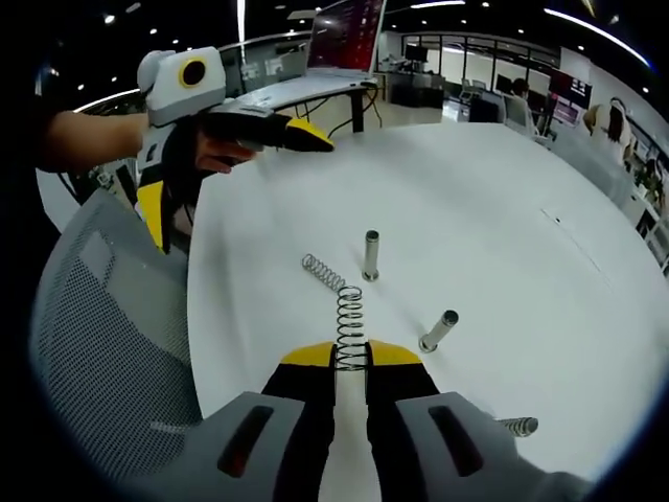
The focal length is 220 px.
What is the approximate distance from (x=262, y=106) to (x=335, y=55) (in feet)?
0.920

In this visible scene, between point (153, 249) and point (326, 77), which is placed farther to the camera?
point (326, 77)

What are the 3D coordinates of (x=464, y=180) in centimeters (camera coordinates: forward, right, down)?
(35.1, 22.0, -12.0)

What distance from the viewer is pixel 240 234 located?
283 millimetres

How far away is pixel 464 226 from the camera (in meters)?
0.268

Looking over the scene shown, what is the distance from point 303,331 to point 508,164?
57.2 cm

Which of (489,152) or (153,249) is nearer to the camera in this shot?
(153,249)

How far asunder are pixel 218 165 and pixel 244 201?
4.97 inches

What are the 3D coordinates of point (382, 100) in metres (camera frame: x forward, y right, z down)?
(4.287, 0.879, -3.356)

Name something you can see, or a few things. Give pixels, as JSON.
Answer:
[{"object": "mesh chair", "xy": [95, 345]}]

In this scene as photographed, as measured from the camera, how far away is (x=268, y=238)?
27.4cm

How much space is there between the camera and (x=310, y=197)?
0.331m

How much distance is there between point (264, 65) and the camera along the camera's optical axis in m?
3.792

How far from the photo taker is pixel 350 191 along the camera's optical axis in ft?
1.094

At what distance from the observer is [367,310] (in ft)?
0.654

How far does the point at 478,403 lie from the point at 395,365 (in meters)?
0.130

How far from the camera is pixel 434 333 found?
14.5 centimetres

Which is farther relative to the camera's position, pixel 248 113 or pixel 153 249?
pixel 153 249
